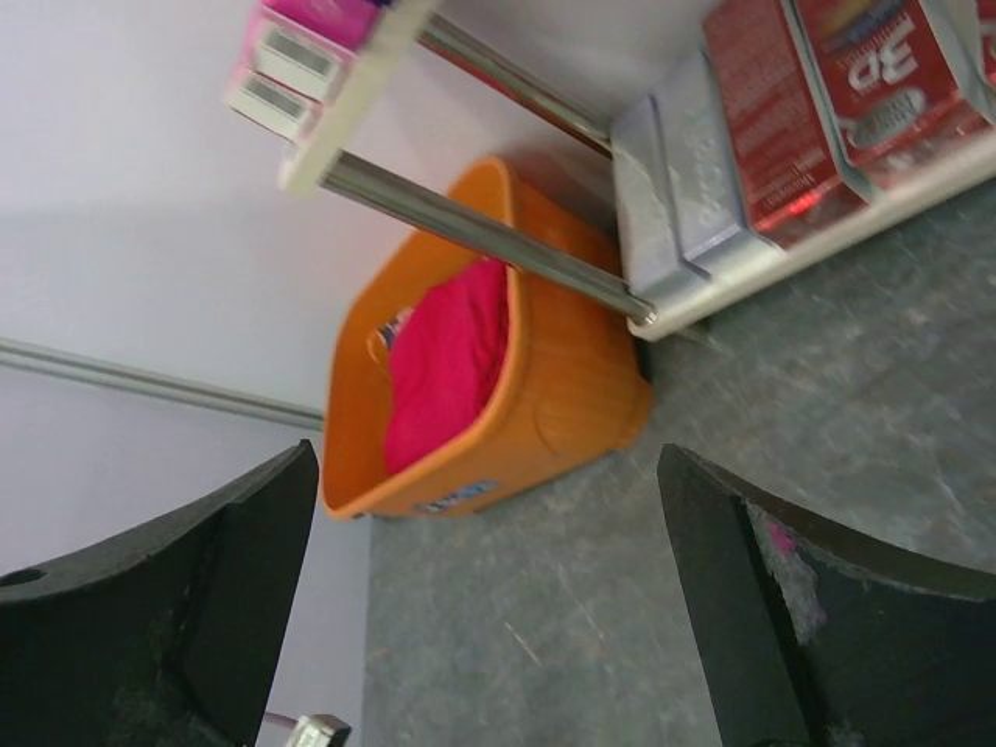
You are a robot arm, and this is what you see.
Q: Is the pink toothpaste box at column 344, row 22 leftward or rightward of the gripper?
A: Left.
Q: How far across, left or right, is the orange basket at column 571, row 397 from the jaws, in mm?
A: Right: 63 mm.
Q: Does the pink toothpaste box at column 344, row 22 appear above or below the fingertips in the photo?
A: Above.
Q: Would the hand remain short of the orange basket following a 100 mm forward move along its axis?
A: Yes.
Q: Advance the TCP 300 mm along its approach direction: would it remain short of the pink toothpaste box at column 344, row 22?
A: No.
